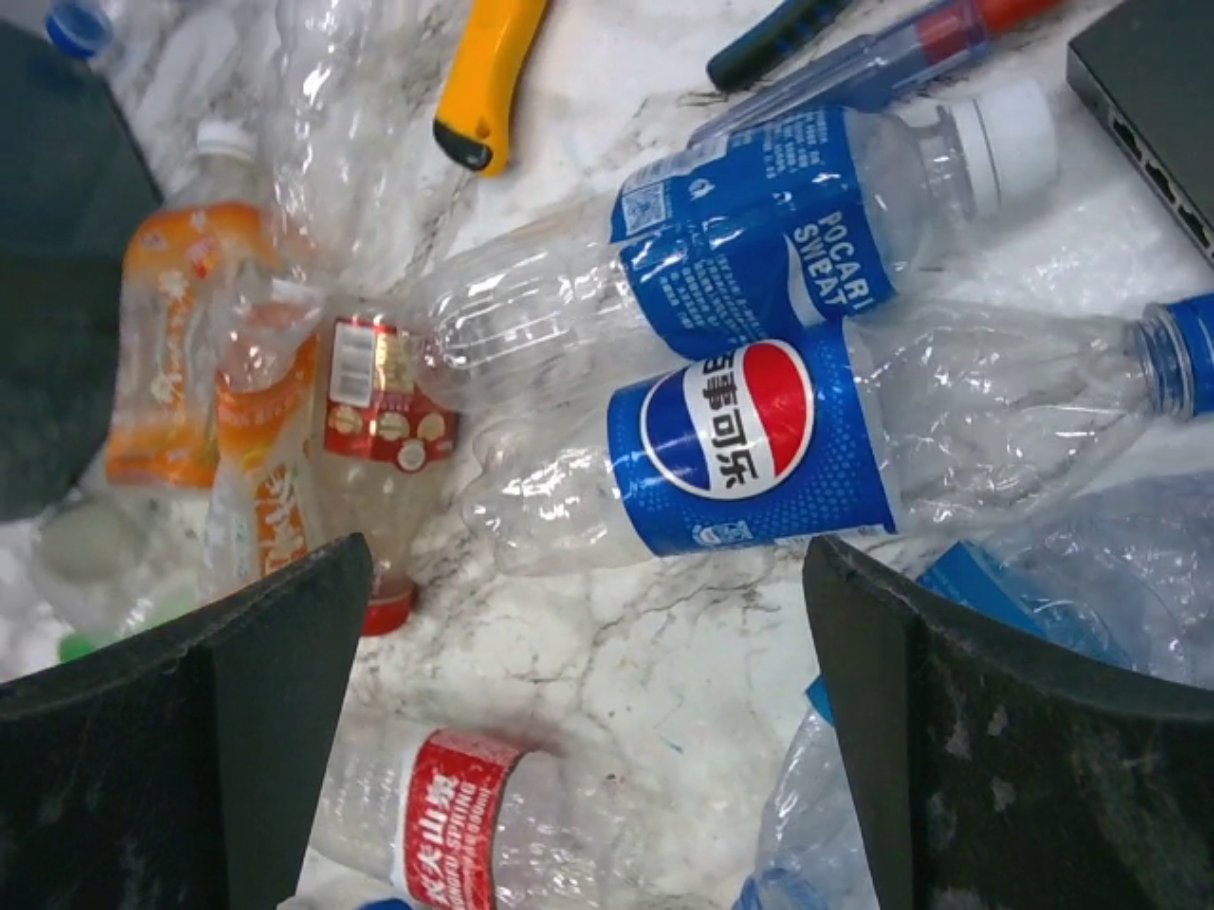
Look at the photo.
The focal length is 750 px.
Would a student be correct in claiming the camera is closer to the white cap at (1006, 124) than to the yellow handle at (478, 93)?

yes

Is the arm more likely to bump nearby things while moving the white cap at (1006, 124) than while moving the label at (744, 232)?

no

To move the white cap at (1006, 124) off the picture by the shortest route, should it be slid right or left?

right

If only a small patch of counter is free, is the white cap at (1006, 124) the better one to put there rather than the label at (744, 232)?

yes

Which half, top or bottom, does the white cap at (1006, 124) occupy after the frame is given a three-quarter turn anticlockwise?

bottom

Cropping in from just one edge, from which edge, top or bottom, would the label at (744, 232) survive longer than the yellow handle at (478, 93)?

top

